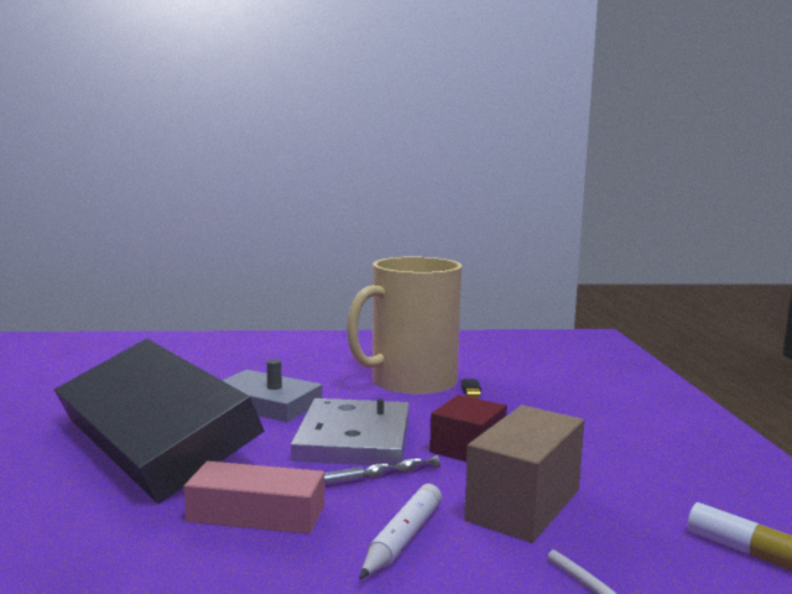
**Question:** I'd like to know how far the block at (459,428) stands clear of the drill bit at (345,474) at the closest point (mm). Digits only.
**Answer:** 16

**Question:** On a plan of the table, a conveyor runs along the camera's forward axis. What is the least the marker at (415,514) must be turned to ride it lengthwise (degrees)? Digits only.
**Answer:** 24

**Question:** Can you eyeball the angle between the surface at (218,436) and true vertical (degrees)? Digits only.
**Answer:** 0

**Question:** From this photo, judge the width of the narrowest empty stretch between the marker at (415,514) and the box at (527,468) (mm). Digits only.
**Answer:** 18

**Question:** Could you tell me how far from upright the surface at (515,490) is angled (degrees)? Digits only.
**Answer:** 0

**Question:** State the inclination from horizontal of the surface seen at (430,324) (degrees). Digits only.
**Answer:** 90

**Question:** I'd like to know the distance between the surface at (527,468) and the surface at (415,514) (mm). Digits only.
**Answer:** 72

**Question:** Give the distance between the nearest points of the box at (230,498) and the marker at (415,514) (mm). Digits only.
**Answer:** 44

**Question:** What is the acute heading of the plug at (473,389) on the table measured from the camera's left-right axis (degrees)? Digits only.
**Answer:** 89

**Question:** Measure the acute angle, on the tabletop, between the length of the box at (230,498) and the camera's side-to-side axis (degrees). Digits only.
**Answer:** 9

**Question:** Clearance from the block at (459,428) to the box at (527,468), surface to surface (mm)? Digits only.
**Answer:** 26

